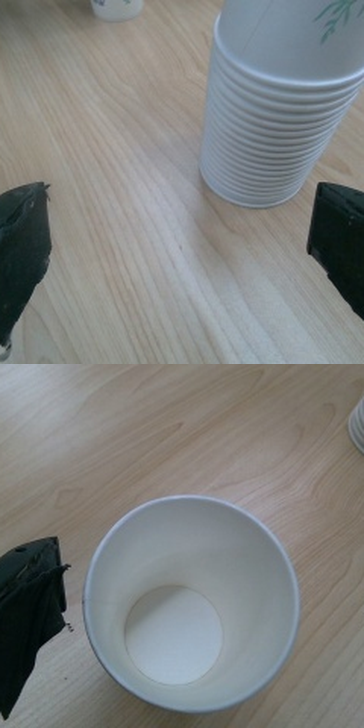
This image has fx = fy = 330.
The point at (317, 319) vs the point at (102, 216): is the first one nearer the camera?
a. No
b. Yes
b.
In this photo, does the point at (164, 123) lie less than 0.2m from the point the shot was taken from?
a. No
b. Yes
a.
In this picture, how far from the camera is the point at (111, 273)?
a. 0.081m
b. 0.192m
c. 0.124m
b.
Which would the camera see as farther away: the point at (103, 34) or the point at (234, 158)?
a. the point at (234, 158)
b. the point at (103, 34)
b.
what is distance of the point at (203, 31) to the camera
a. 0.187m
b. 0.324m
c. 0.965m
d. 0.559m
b.
